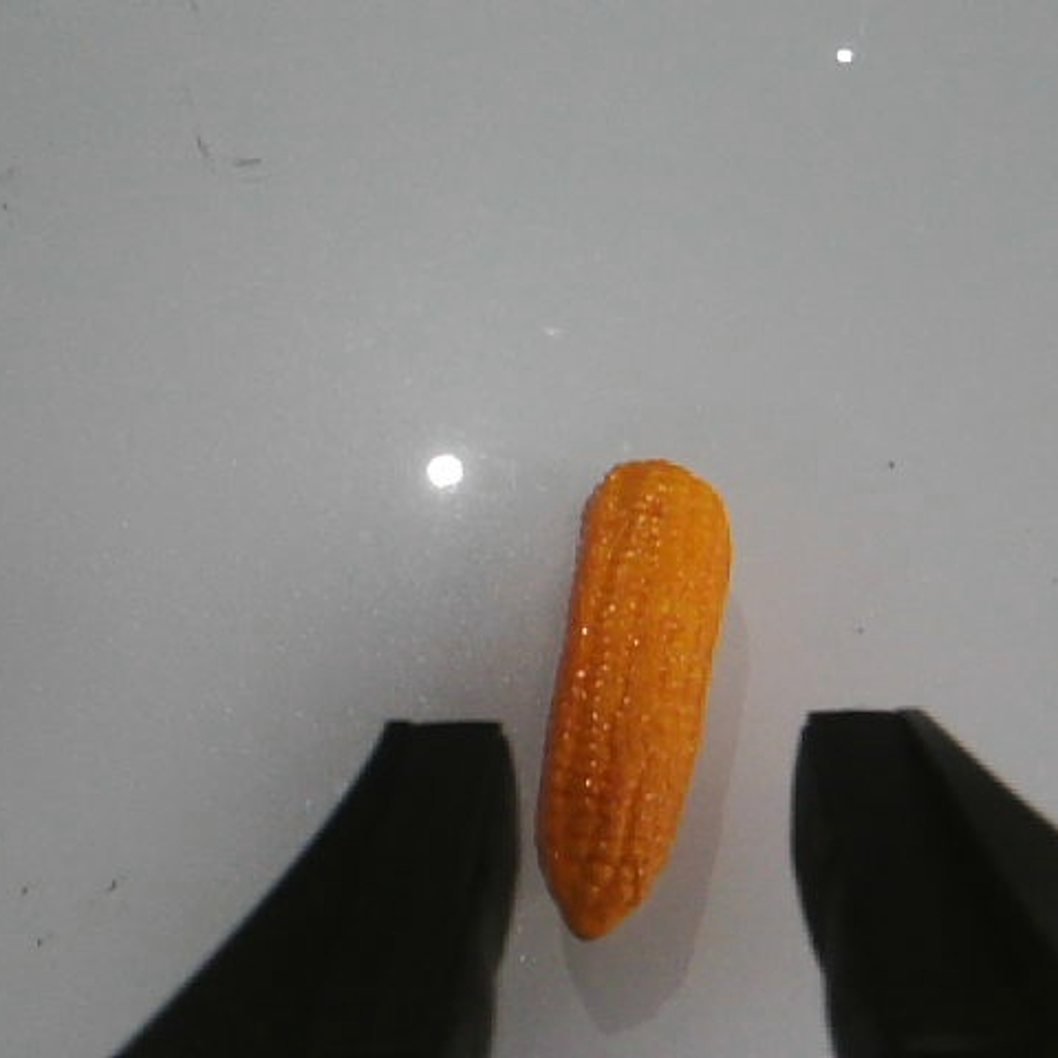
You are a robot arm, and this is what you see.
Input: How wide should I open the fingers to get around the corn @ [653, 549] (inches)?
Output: 1.6in
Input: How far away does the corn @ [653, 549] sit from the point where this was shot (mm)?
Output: 306mm
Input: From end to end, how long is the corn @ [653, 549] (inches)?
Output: 5.2in
